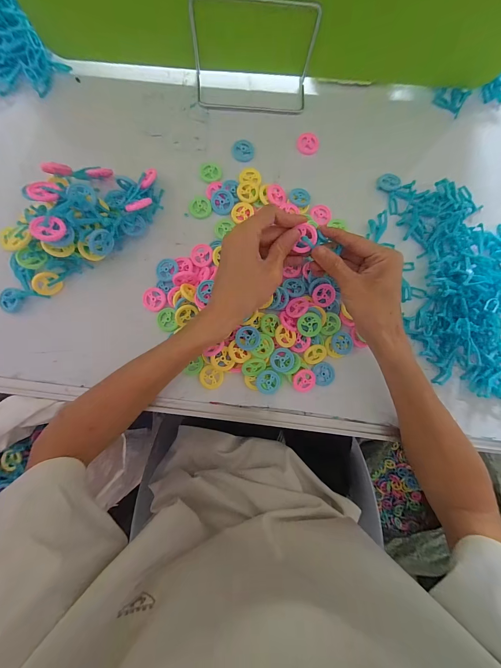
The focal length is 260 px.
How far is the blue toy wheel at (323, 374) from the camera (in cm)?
33.8
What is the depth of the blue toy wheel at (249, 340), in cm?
31.2
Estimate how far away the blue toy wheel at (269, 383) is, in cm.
32.4
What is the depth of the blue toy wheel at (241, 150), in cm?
35.6
